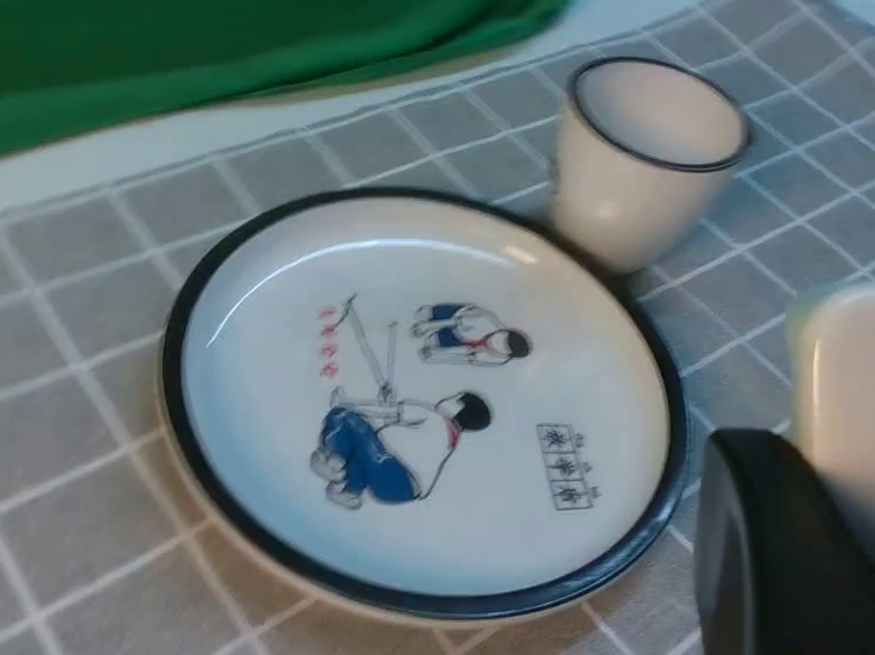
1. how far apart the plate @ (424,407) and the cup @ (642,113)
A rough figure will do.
~0.17 m
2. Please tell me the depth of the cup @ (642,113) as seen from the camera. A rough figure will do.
~0.46 m
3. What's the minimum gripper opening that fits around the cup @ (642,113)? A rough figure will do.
~0.07 m
